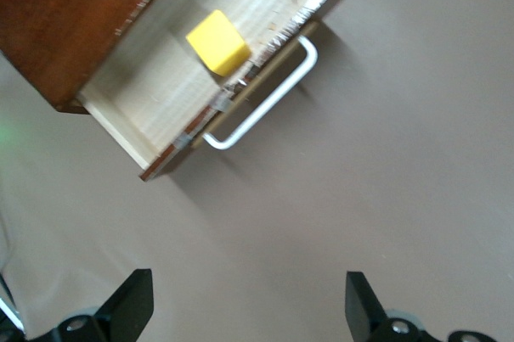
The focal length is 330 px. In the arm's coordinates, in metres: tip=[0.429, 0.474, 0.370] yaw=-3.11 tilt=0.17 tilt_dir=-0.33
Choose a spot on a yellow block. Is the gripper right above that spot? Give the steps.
Yellow block: pixel (218, 40)
Spot straight below the gripper: (302, 183)
Error right in the image ≈ -0.081 m
Error up in the image ≈ 0.184 m
Image right, in the arm's axes = (cos(yaw), sin(yaw)) = (cos(-3.11), sin(-3.11)) = (-1.000, -0.032)
Image up, in the arm's axes = (-sin(yaw), cos(yaw)) = (0.032, -1.000)
Move = error right · image right + error up · image up = -0.081 · (-1.000, -0.032) + 0.184 · (0.032, -1.000) = (0.087, -0.181) m
New position = tip + move = (0.429, 0.474) + (0.087, -0.181) = (0.516, 0.293) m
Length of the move = √(0.087² + (-0.181)²) = 0.201 m
Lined up (within 0.02 m)? 0.201 ≥ 0.02, so no
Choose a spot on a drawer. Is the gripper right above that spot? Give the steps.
Drawer: pixel (145, 99)
Spot straight below the gripper: (302, 183)
Error right in the image ≈ -0.200 m
Error up in the image ≈ 0.127 m
Image right, in the arm's axes = (cos(yaw), sin(yaw)) = (cos(-3.11), sin(-3.11)) = (-1.000, -0.032)
Image up, in the arm's axes = (-sin(yaw), cos(yaw)) = (0.032, -1.000)
Move = error right · image right + error up · image up = -0.200 · (-1.000, -0.032) + 0.127 · (0.032, -1.000) = (0.204, -0.121) m
New position = tip + move = (0.429, 0.474) + (0.204, -0.121) = (0.633, 0.353) m
Length of the move = √(0.204² + (-0.121)²) = 0.237 m
Lined up (within 0.02 m)? 0.237 ≥ 0.02, so no
